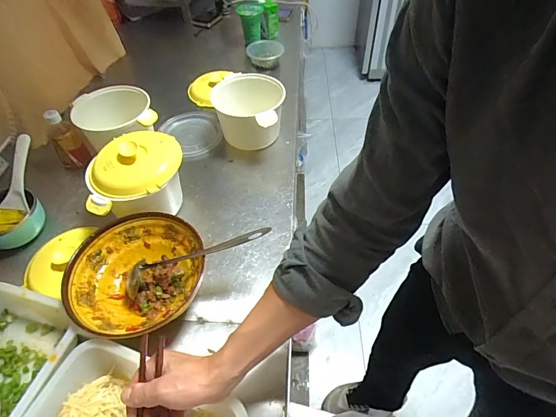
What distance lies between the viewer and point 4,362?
584 mm

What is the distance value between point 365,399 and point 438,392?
25.8 centimetres

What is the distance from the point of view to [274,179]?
32.96 inches

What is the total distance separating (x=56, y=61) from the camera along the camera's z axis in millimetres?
1148

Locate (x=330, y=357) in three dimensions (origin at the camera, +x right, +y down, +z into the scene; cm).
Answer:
(18.2, 52.2, 126.9)

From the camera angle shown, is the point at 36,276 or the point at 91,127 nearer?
the point at 36,276

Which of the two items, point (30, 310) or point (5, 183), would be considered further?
point (5, 183)

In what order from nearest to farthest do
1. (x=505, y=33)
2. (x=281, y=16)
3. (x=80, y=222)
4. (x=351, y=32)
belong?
(x=505, y=33)
(x=80, y=222)
(x=281, y=16)
(x=351, y=32)

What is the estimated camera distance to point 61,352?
53.2 cm

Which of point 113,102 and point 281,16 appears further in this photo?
point 281,16

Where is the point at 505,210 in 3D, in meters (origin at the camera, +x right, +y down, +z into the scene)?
(0.186, 0.002, 0.297)

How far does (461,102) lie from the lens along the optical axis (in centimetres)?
26.1

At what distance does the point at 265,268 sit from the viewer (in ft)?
2.244

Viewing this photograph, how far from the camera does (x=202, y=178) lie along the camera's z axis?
2.767 ft

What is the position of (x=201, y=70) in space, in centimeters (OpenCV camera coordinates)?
(-28.6, -51.6, 135.5)

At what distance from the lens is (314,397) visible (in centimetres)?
126.1

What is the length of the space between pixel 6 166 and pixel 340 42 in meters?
2.164

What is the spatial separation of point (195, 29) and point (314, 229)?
4.157 feet

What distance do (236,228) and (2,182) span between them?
2.071 feet

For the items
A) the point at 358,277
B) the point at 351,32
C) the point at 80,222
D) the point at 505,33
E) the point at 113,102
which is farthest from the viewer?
the point at 351,32

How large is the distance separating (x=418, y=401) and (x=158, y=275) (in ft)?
3.313

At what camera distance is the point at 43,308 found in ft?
1.949

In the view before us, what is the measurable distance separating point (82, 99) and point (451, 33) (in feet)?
2.889
